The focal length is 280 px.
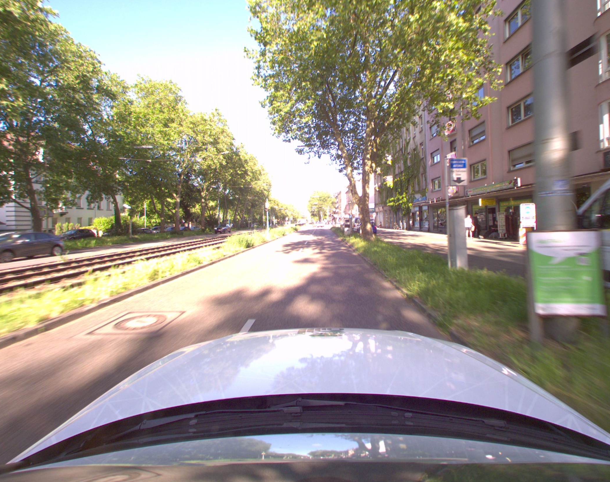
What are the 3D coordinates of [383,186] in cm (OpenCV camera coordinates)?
(1468, -996, 5157)

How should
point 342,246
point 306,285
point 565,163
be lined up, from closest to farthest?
point 565,163 → point 306,285 → point 342,246

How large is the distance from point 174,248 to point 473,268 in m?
21.0

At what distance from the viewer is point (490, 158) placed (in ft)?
64.1

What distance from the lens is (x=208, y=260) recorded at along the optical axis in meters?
10.4

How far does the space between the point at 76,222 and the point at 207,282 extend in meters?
54.8

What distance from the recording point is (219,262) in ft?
36.9

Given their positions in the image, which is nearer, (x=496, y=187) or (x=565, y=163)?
(x=565, y=163)

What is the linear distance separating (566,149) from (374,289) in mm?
4302

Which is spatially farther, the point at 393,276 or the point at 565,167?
the point at 393,276

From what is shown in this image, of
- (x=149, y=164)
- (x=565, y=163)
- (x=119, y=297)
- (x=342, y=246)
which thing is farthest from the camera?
(x=149, y=164)

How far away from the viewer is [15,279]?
9.25 meters

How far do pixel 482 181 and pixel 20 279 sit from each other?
2551cm

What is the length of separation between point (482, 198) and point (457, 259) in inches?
550

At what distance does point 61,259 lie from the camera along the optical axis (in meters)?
16.3

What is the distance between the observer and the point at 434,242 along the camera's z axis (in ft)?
64.3

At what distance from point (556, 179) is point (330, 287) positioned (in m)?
4.69

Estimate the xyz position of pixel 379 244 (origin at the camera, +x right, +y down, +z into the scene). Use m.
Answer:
(3.72, 0.19, 13.95)

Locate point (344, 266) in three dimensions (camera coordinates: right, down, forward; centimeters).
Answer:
(136, 85, 971)

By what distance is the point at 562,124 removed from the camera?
2.82 meters

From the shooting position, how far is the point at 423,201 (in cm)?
3303

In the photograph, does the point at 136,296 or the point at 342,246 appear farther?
the point at 342,246

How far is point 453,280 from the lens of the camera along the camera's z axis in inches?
209
